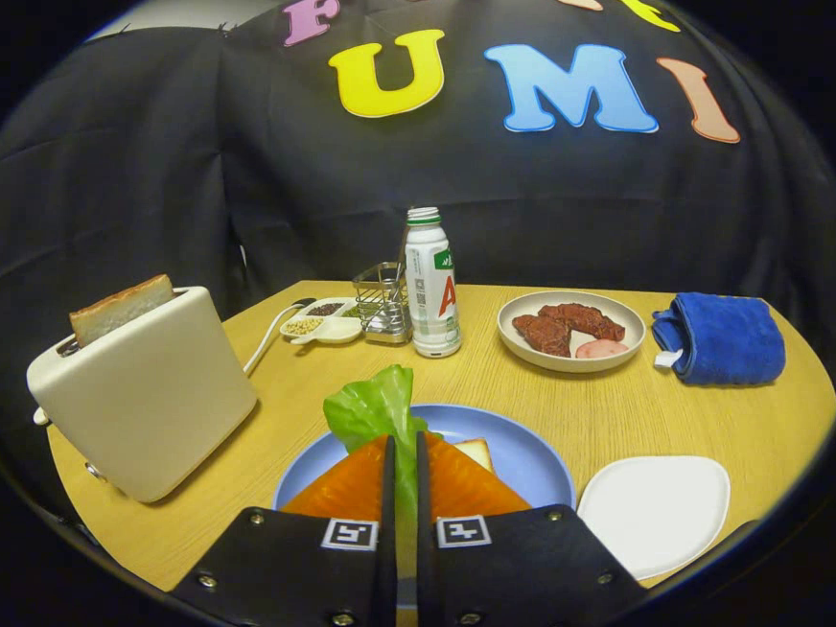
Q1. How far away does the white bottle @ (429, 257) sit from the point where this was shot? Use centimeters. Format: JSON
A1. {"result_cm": 34.0}

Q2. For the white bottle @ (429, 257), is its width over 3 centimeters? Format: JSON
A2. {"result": true}

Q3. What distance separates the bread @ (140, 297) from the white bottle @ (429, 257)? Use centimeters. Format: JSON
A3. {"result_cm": 29.5}

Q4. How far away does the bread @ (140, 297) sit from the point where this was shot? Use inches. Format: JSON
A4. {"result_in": 7.7}

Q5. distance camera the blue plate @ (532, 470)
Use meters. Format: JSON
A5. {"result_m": 0.185}

